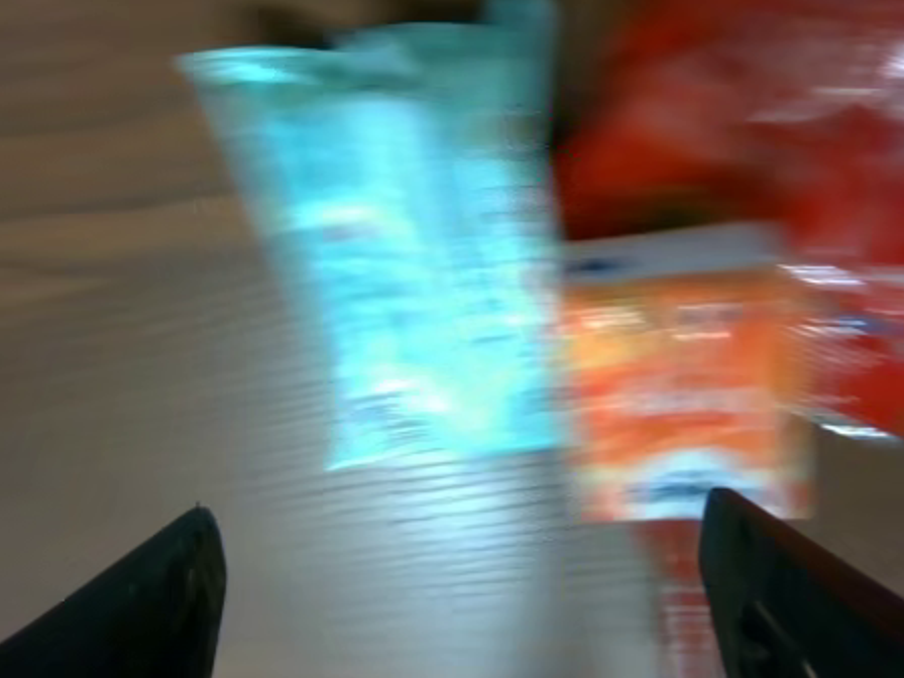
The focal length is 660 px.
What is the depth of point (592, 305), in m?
0.139
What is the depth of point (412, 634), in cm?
24.5
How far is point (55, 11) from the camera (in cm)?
17.3
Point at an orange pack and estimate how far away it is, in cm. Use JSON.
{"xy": [687, 372], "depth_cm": 14.0}
